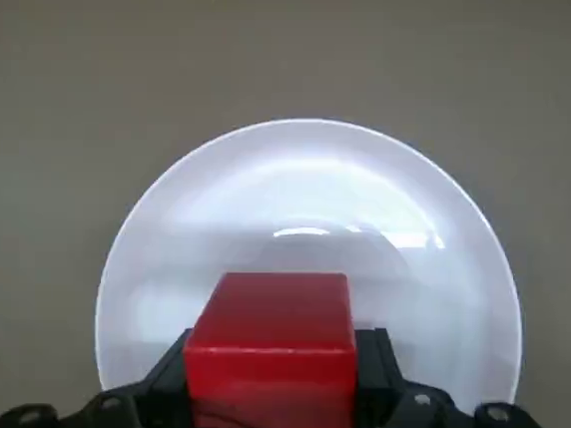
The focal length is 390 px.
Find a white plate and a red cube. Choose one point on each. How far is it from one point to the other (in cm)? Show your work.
White plate: at (287, 195), depth ≈ 18.6 cm
Red cube: at (270, 348), depth ≈ 10.4 cm
Offset in the image plane ≈ 4.7 cm
Depth offset = 18.6 − 10.4 = 8.2 cm
Distance = √(offset in the image plane² + depth offset²) = √(4.7² + 8.2²) = 9.5 cm
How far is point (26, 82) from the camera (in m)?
0.209
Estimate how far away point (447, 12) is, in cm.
18.9
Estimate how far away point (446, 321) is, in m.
0.173
